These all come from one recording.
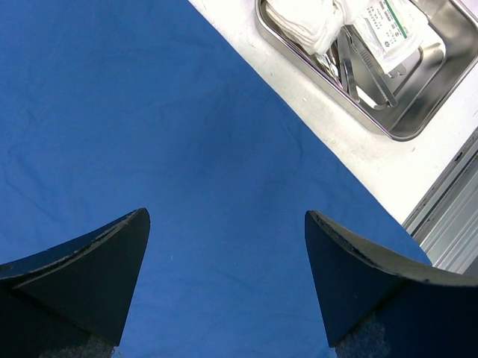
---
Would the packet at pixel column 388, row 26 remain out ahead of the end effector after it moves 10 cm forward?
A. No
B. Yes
B. Yes
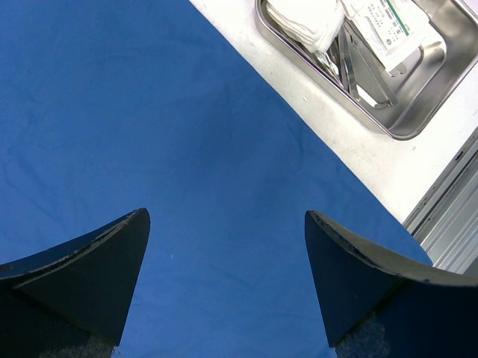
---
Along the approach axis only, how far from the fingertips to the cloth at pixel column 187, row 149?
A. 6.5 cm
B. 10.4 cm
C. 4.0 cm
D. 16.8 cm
D. 16.8 cm
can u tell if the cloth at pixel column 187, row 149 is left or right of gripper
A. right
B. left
B. left
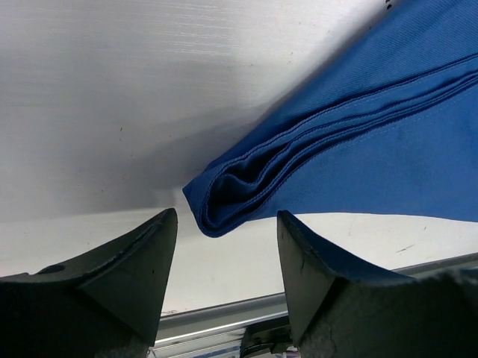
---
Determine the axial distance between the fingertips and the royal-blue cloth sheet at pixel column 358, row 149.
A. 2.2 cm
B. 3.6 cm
B. 3.6 cm
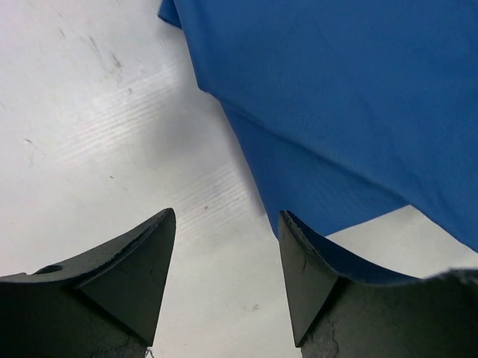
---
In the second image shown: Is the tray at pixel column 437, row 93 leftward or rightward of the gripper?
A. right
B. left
A. right
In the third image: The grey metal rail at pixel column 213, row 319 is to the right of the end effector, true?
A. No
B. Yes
A. No
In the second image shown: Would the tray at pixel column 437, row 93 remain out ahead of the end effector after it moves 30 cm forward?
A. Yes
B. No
B. No
